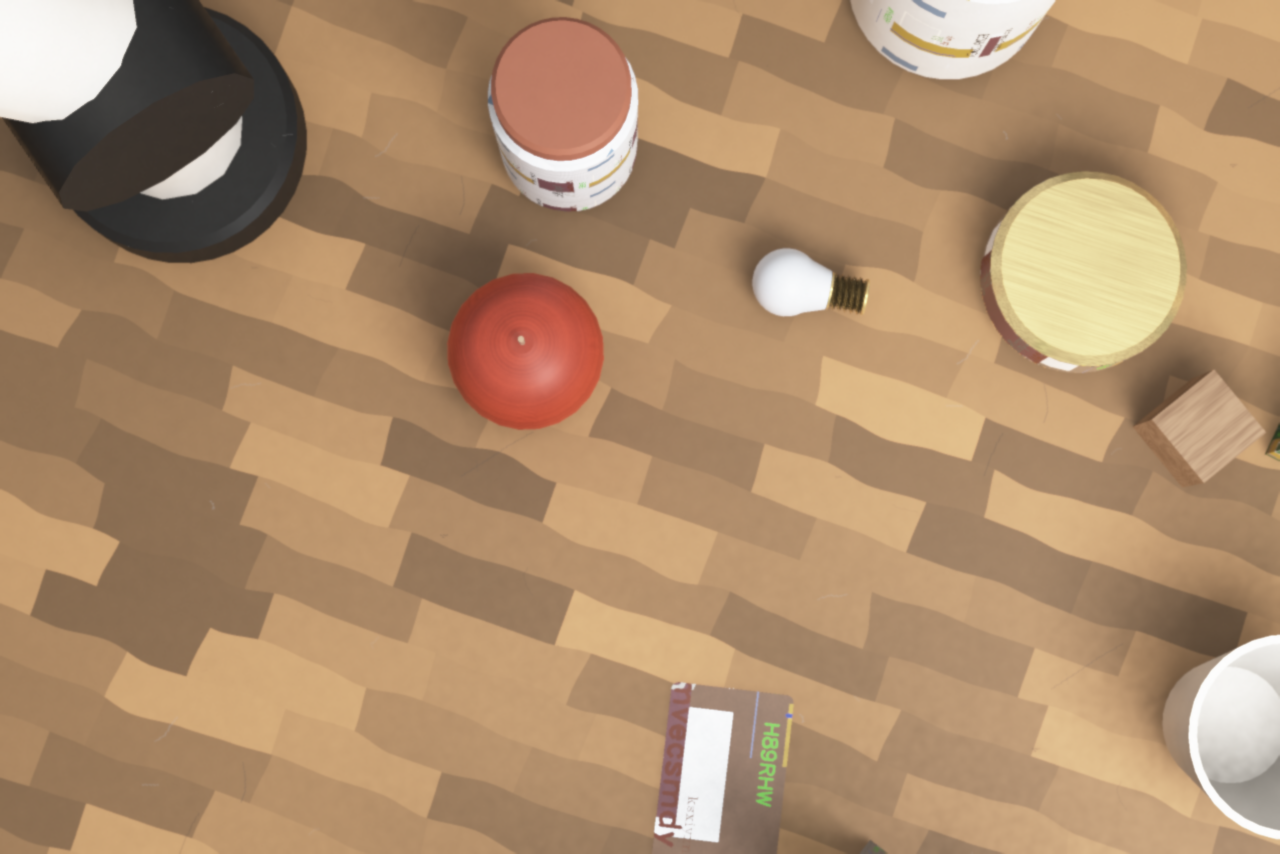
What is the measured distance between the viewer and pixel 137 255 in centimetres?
91.5

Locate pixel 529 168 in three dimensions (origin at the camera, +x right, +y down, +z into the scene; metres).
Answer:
(-0.045, -0.106, 0.839)

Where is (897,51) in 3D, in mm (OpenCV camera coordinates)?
(113, -165, 900)

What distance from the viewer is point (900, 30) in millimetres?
874

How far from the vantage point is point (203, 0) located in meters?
0.925

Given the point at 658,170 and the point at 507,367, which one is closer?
the point at 507,367

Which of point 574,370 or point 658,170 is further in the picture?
point 658,170

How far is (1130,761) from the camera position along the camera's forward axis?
0.897 m

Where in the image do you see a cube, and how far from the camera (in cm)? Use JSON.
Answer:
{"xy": [1199, 429], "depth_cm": 87.5}

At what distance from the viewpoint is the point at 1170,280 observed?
88.1 cm

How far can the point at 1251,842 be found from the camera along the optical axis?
894 millimetres

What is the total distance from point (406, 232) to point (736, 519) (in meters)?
0.195

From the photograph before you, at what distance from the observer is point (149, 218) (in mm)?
881

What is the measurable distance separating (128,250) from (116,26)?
0.211m

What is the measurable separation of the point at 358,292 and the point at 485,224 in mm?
64

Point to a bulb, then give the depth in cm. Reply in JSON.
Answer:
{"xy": [805, 285], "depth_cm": 88.8}

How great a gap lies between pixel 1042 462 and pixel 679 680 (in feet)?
0.616

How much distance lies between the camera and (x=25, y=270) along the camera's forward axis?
3.000 ft
